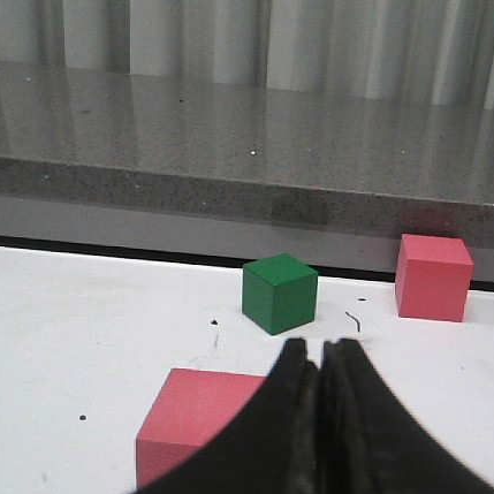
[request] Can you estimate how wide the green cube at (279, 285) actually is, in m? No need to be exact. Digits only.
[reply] 0.06
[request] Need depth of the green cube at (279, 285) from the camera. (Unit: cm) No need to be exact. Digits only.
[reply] 46
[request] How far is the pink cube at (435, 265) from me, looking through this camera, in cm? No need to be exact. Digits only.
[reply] 50
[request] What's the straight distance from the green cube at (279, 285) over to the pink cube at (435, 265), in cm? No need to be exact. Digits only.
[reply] 14
